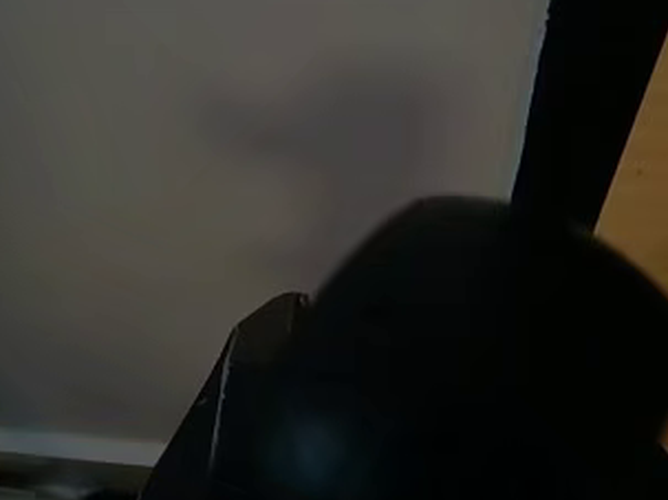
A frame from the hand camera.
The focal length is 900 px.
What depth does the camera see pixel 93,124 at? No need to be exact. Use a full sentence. The camera is separated from pixel 93,124 by 31 centimetres.
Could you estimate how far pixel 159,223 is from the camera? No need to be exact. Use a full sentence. The distance from the camera to pixel 159,223 is 37 centimetres.
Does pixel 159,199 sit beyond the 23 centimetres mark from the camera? Yes.
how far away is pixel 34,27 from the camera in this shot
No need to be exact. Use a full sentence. Pixel 34,27 has a depth from the camera of 27 centimetres.
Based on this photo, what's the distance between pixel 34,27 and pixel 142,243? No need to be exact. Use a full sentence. Between pixel 34,27 and pixel 142,243, the distance is 13 centimetres.
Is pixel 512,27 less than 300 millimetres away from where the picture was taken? Yes.
